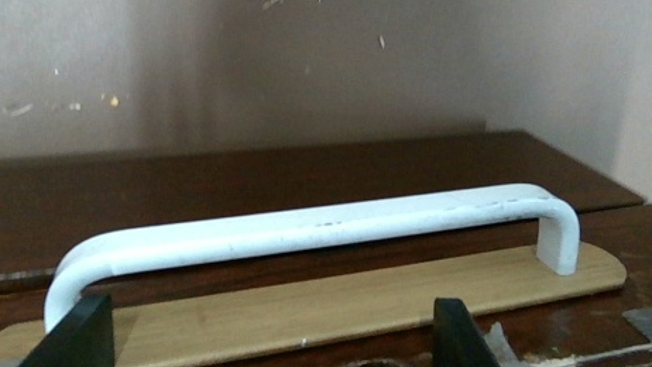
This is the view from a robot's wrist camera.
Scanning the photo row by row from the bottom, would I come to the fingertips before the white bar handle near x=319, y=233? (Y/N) Y
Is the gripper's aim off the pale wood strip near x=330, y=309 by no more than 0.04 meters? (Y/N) Y
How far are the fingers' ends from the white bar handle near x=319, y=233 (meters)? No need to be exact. roughly 0.03 meters
